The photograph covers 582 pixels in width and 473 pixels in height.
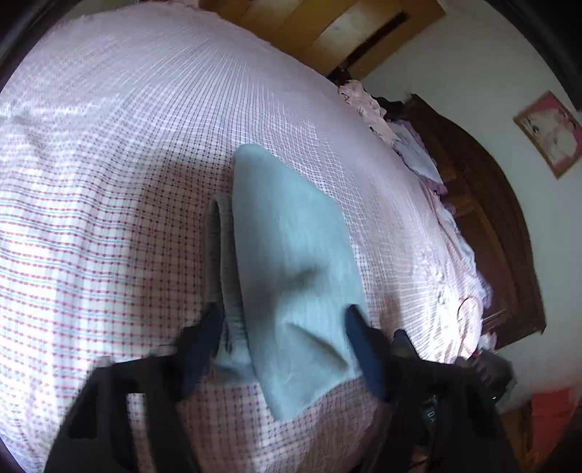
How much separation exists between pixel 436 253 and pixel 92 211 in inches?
35.73

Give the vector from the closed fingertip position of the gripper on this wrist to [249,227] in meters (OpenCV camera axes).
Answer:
(-0.025, -0.049, 0.033)

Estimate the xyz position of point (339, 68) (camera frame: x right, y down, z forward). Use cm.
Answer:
(64.6, -204.7, 189.5)

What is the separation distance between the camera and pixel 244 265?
0.513ft

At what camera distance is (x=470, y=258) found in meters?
0.832

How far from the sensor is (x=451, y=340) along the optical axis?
0.484m

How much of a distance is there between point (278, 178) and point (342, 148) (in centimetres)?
39.6

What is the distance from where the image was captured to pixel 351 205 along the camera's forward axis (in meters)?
0.384

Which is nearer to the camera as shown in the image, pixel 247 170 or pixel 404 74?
pixel 247 170

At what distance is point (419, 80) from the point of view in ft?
4.612

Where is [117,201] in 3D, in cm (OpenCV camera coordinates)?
(-13.4, -3.7, 14.1)

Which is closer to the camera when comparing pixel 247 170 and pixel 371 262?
pixel 247 170

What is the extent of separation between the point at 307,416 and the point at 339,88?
1.645m

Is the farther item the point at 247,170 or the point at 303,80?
the point at 303,80

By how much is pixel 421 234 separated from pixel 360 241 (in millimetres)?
448

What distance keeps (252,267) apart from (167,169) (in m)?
0.129

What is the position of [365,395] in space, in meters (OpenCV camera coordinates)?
(0.100, 0.179, 0.213)

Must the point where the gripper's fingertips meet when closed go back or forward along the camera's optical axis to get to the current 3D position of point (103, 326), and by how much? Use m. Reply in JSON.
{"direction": "back", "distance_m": 0.028}

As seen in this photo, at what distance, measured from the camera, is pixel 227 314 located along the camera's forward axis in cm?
15.1

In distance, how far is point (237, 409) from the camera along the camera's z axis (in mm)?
131

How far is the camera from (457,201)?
1.079 metres

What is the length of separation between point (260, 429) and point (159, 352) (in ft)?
0.326

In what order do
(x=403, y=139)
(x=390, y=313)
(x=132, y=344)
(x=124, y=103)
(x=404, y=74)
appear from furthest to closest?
(x=404, y=74) → (x=403, y=139) → (x=390, y=313) → (x=124, y=103) → (x=132, y=344)

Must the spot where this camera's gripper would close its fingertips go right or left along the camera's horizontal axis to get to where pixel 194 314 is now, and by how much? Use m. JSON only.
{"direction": "left", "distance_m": 0.064}

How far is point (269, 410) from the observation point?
0.473ft

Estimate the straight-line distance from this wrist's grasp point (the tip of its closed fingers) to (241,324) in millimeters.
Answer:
40

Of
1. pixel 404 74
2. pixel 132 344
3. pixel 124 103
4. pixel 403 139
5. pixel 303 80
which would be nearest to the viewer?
pixel 132 344
